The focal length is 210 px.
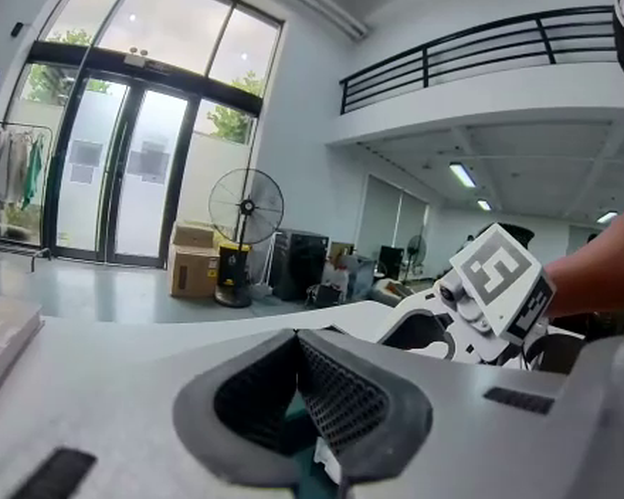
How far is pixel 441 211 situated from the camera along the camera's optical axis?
6096 millimetres

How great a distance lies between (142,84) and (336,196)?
11.828ft

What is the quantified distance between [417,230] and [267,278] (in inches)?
204.11

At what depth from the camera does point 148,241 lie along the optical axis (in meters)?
2.432

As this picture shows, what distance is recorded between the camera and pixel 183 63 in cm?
202.6

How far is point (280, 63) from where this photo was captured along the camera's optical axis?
2.626 meters

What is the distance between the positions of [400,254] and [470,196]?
284.0cm

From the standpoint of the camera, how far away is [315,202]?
365.0cm

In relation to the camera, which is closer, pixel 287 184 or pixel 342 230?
pixel 287 184

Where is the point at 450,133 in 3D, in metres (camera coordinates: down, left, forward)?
(-1.636, -2.073, 2.602)

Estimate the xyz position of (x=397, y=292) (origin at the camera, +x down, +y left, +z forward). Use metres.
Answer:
(0.858, -1.667, 4.062)

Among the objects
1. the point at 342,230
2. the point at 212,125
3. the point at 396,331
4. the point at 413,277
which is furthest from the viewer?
the point at 413,277

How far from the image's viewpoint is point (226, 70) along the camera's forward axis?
2.424 metres

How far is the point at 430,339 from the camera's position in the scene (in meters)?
0.260

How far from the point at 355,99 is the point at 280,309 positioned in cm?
361.4

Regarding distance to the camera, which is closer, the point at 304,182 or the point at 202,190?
the point at 202,190

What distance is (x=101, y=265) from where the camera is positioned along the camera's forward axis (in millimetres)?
2041

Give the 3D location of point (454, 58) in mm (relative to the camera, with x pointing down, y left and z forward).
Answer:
(-2342, -1892, 1833)

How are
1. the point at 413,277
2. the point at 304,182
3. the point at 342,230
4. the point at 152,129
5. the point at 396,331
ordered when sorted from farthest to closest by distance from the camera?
the point at 413,277
the point at 342,230
the point at 304,182
the point at 152,129
the point at 396,331

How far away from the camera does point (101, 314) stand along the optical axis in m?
1.309

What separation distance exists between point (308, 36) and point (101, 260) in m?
4.934

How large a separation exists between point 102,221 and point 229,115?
2.331 m

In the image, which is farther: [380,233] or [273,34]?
[380,233]
